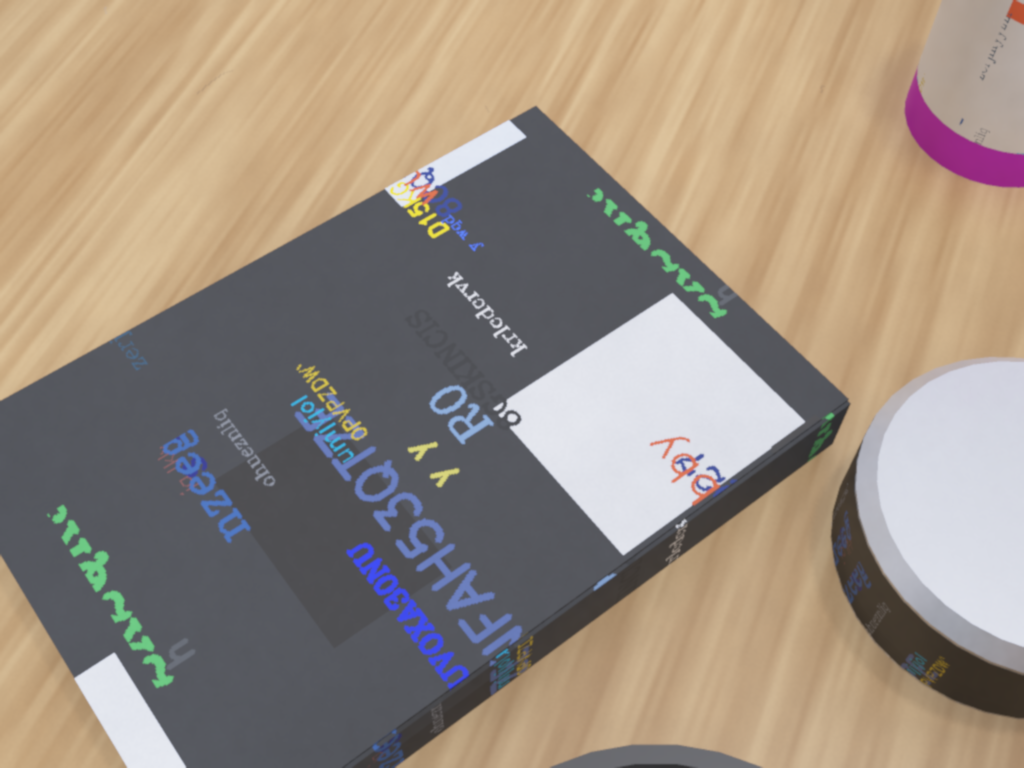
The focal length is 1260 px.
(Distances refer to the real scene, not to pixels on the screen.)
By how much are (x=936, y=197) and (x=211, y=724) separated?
0.263 m

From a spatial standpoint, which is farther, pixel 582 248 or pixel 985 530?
pixel 582 248

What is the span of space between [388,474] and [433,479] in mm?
11

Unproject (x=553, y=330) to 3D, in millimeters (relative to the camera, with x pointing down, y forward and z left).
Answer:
(-14, 334, -11)

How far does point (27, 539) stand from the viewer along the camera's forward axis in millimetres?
300

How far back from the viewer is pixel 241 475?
310 mm

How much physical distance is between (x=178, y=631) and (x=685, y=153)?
8.45 inches

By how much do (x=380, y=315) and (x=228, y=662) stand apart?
0.101 meters

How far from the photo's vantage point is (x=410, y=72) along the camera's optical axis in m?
0.417

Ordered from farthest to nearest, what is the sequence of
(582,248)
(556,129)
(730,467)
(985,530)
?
(556,129) > (582,248) > (730,467) > (985,530)

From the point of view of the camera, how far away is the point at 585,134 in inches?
15.85

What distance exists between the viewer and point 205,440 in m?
0.315

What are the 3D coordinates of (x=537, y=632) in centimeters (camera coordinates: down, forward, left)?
(5.7, 29.0, -0.6)

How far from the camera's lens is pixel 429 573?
0.296 meters

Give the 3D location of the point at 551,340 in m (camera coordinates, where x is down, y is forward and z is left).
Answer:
(-0.011, 0.333, -0.010)

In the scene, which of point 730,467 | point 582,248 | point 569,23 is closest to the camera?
point 730,467

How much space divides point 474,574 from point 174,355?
100 millimetres

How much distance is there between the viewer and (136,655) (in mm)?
285

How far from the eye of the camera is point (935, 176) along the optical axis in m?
0.394

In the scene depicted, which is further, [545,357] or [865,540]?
[545,357]

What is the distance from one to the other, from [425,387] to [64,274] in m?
0.123

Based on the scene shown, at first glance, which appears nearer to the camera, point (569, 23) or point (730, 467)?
point (730, 467)

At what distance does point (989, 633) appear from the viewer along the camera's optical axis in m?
0.276
